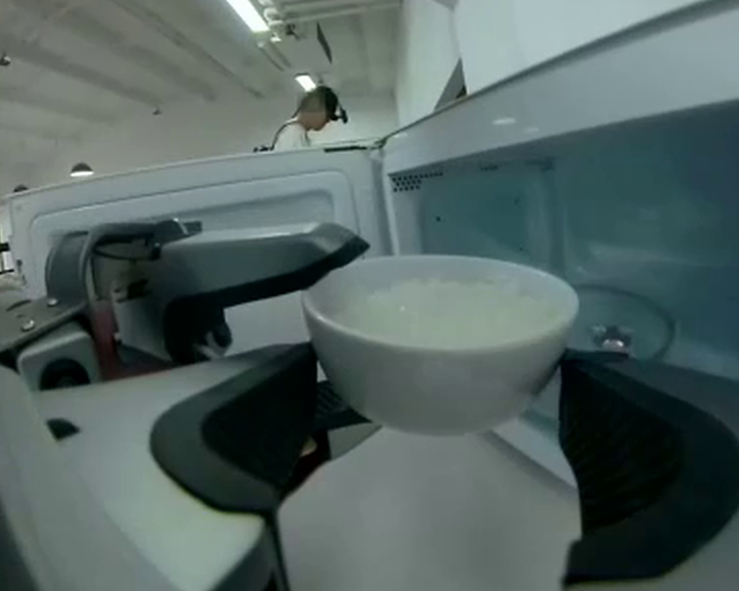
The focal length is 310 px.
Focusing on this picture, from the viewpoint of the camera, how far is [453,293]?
10.3 cm

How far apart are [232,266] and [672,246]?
0.414 meters

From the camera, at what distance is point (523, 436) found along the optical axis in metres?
0.192

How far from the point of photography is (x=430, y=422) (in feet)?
0.283

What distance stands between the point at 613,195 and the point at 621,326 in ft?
0.588

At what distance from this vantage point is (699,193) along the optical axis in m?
0.195

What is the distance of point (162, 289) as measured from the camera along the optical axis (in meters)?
0.117

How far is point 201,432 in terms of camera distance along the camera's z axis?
0.055 m

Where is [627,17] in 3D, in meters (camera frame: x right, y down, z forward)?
(0.393, -0.407, 0.236)

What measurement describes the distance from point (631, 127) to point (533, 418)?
0.179 metres

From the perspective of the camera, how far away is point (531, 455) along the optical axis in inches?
7.49

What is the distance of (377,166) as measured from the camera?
26.8cm

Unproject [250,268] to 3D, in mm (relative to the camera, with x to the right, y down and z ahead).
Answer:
(-42, -8, 109)

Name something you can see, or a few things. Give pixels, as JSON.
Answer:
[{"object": "counter", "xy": [420, 559]}]

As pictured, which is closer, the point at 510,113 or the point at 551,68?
the point at 551,68

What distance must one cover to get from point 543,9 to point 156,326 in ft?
1.898

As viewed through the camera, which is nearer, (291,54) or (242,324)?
(242,324)

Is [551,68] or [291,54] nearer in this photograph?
[551,68]
